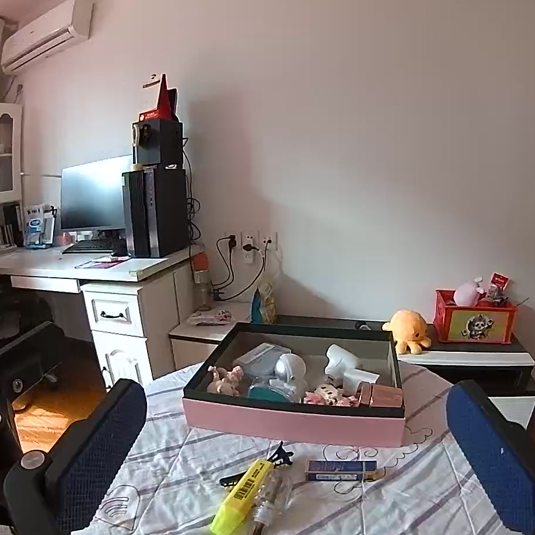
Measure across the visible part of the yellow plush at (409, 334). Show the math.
Physical size: about 18.6 cm
Endpoints: (396, 311), (420, 353)
Size in pixels = sqrt((420 - 396)^2 + (353 - 311)^2) = 48 px
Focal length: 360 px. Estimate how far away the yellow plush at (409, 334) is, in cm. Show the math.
Distance from the camera = focal length * physical size / size in pixels = 360 * 18.6 / 48 = 139.5 cm
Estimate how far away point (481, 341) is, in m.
1.333
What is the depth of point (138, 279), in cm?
121.2
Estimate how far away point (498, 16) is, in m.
1.149
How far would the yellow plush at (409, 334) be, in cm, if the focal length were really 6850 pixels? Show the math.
Distance from the camera = focal length * physical size / size in pixels = 6850 * 18.6 / 48 = 2654.4 cm
